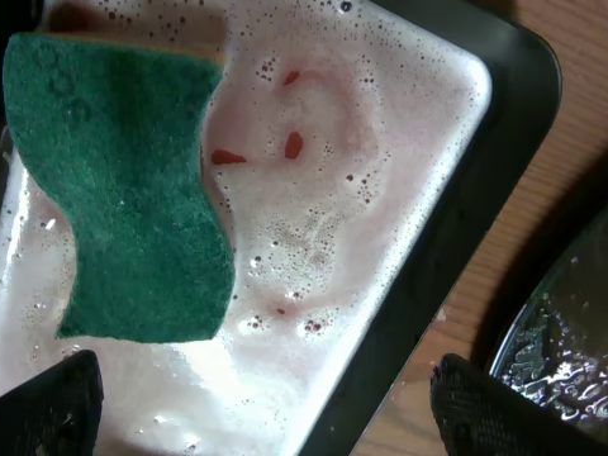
Of the tray near (379, 241) and the sponge near (133, 190), the lower depth value goes to the sponge.
The picture puts point (286, 183) at a depth of 18 cm.
The actual distance between the tray near (379, 241) and the sponge near (133, 190) is close to 12 cm.
Measured from the camera, point (457, 331) sits behind point (259, 25) by 9 cm.
When point (145, 109) and point (513, 109) are compared by distance to the camera, the closer is point (145, 109).
